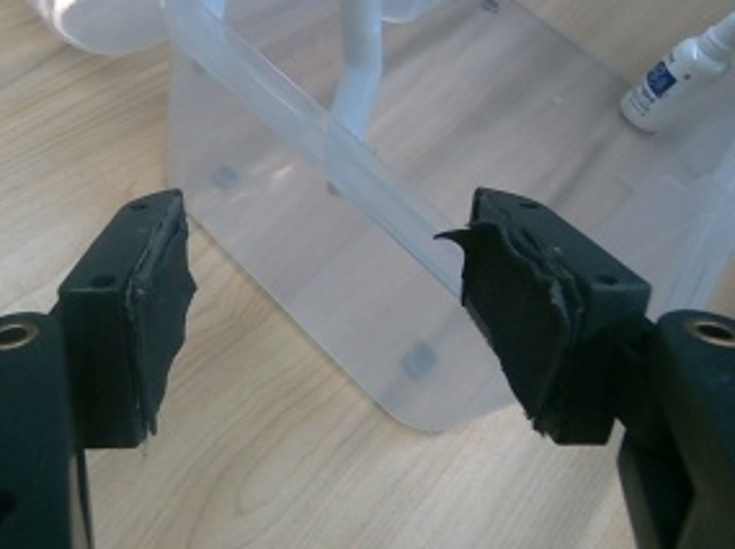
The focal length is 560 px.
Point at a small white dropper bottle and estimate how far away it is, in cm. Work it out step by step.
Pixel: (697, 63)
Edge pixels: (681, 44), (715, 79)
Apparent size = sqrt((715 - 681)**2 + (79 - 44)**2) = 49 px
True size ~ 2.7 cm
Distance = focal length * true size / apparent size = 560 * 2.7 / 49 = 30.9 cm
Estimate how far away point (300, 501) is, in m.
0.20
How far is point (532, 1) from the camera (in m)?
0.41
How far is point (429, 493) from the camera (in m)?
0.21
